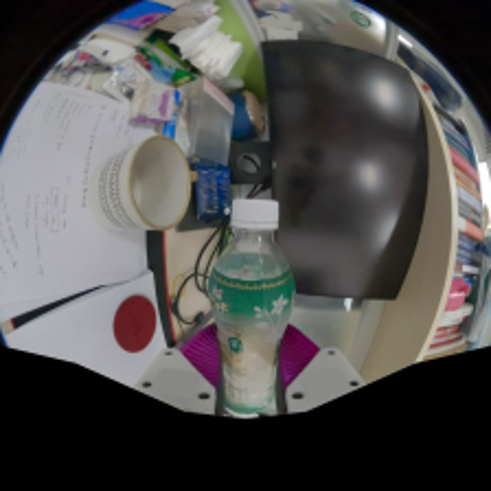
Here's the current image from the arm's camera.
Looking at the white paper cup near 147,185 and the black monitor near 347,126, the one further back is the black monitor.
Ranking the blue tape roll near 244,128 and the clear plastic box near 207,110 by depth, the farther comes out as the blue tape roll.
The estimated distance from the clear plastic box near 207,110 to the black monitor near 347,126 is 24 centimeters.
